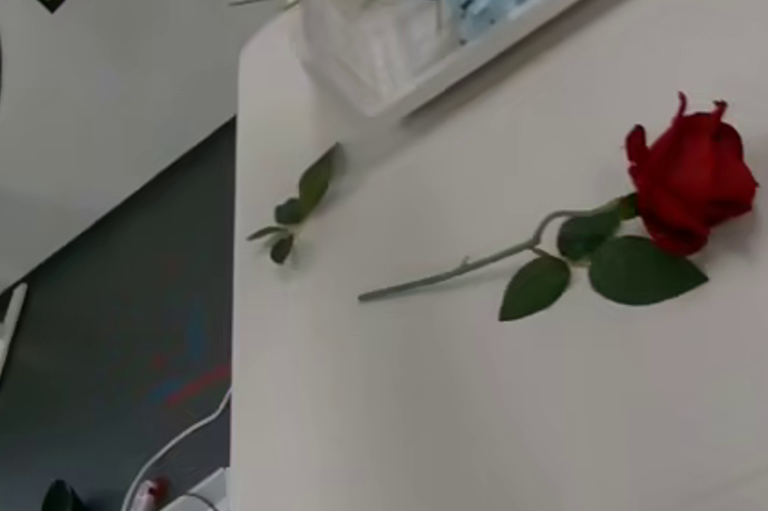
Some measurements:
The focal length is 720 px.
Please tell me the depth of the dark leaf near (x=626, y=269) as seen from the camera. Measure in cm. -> 46.0 cm
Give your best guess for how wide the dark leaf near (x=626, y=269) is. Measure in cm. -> 4.1 cm
